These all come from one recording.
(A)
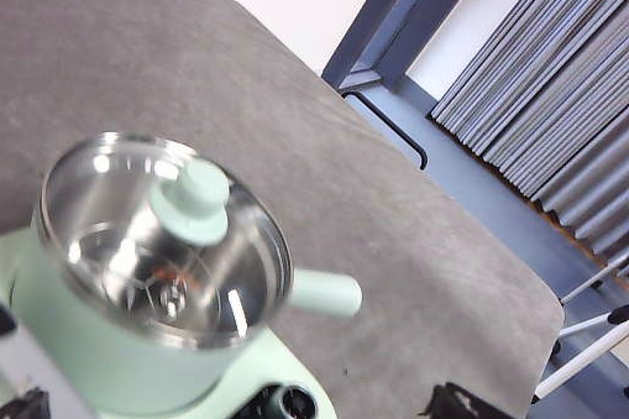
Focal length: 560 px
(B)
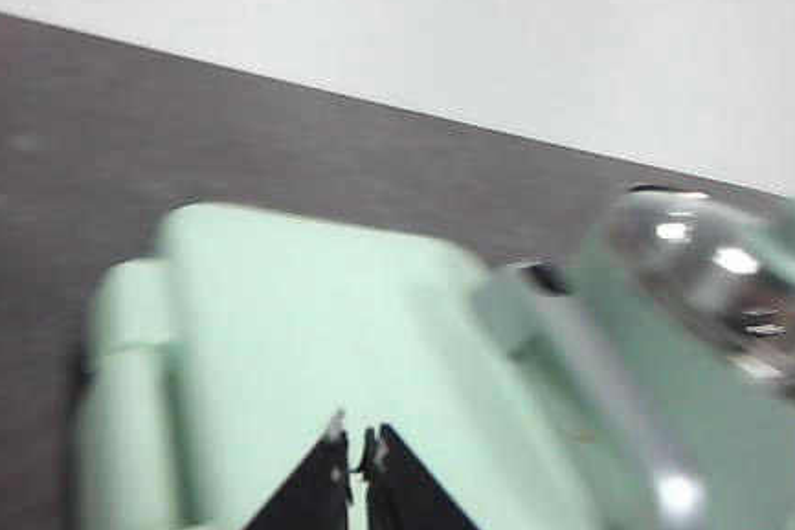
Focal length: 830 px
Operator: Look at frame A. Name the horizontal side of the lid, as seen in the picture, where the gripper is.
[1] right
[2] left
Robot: [1]
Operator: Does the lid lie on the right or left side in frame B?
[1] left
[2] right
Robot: [2]
